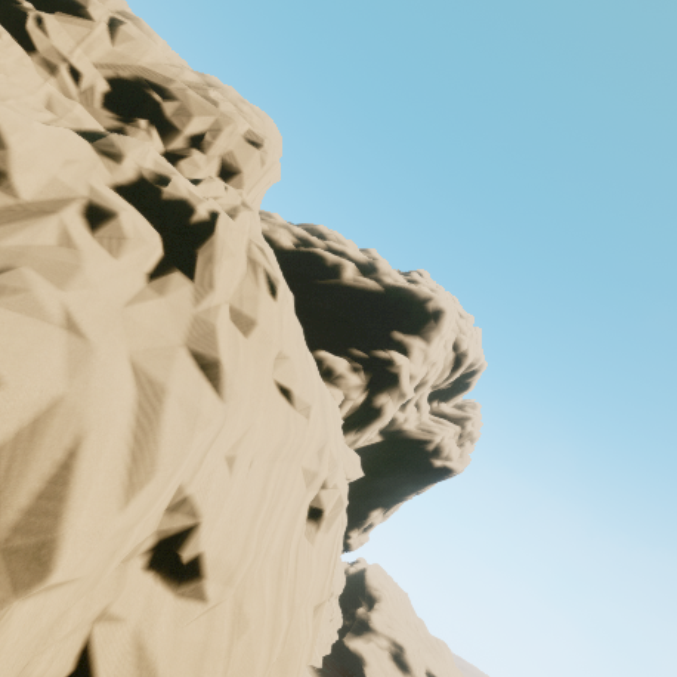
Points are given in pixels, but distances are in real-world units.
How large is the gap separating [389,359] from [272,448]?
784 inches

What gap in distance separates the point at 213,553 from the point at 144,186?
31.6ft

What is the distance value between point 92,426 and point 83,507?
4.22 ft

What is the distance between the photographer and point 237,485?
9568mm

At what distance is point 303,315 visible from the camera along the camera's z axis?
1163 inches

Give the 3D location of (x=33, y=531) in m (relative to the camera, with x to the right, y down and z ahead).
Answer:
(-3.68, 2.35, 5.63)

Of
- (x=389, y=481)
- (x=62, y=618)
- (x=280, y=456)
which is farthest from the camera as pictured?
(x=389, y=481)

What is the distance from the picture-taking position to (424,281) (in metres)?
36.7

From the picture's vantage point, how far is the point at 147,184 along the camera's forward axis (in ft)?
43.4

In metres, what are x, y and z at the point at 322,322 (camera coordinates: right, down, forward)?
(-0.93, -0.86, 29.81)

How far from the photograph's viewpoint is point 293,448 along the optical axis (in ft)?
39.0

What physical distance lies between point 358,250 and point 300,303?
8.45 metres

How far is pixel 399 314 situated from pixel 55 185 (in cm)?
2426

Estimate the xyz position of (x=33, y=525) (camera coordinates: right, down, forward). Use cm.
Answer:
(-371, 230, 568)

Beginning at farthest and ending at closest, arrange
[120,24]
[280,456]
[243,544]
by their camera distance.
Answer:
1. [120,24]
2. [280,456]
3. [243,544]

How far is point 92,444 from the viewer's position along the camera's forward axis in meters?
6.73

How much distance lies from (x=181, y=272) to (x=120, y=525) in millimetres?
6209

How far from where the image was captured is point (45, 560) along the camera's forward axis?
552 cm

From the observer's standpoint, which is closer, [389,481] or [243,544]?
[243,544]

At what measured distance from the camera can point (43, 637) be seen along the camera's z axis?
6425 mm

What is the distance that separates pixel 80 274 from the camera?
8639 mm

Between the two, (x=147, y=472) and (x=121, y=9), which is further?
(x=121, y=9)

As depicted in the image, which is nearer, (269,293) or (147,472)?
(147,472)
